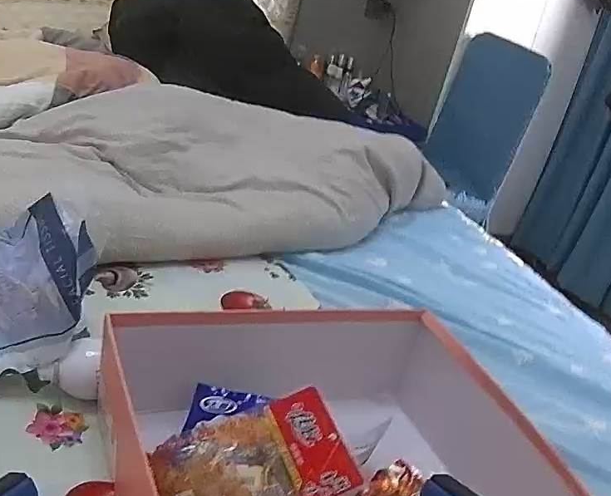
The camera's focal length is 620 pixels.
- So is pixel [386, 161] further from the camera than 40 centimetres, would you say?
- Yes
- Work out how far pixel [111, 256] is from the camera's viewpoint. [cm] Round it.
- About 75 centimetres.
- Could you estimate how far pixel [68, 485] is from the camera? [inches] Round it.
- Close to 18 inches.
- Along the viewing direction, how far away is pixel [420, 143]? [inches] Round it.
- I'd say 86 inches.
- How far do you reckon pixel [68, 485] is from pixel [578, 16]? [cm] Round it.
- roughly 248 centimetres
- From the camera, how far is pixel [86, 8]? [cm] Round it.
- Looks like 183 centimetres.
